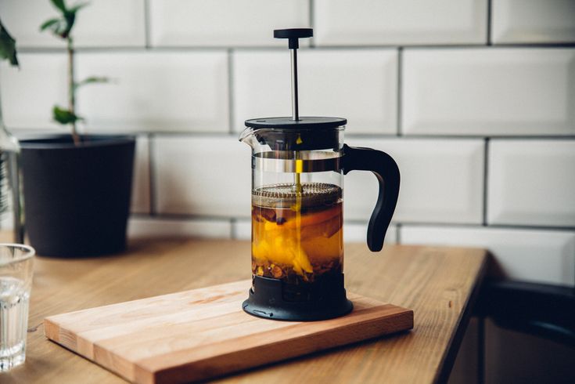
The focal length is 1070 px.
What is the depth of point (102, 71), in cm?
124.2
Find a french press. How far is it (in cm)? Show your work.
Location: (307, 207)
Edge pixels: (303, 320), (312, 30)
Apparent size = sqrt((312 - 303)^2 + (320 - 30)^2) = 290 px
Real size ≈ 22.9 cm
Depth = focal length * real size / apparent size = 1070 * 22.9 / 290 = 84.5 cm
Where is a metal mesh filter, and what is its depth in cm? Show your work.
Location: (292, 197)
Edge pixels: (252, 197), (340, 193)
Apparent size = sqrt((340 - 252)^2 + (197 - 193)^2) = 88 px
Real size ≈ 7.0 cm
Depth = focal length * real size / apparent size = 1070 * 7.0 / 88 = 85.1 cm
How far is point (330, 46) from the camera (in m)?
1.161
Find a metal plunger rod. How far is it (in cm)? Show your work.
Location: (293, 54)
Edge pixels: (293, 28), (295, 121)
Apparent size = sqrt((295 - 293)^2 + (121 - 28)^2) = 93 px
Real size ≈ 7.2 cm
Depth = focal length * real size / apparent size = 1070 * 7.2 / 93 = 82.8 cm
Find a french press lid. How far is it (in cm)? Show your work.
Location: (296, 124)
Edge pixels: (290, 28), (300, 149)
Apparent size = sqrt((300 - 290)^2 + (149 - 28)^2) = 121 px
Real size ≈ 9.4 cm
Depth = focal length * real size / apparent size = 1070 * 9.4 / 121 = 83.1 cm
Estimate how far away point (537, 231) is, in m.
1.129
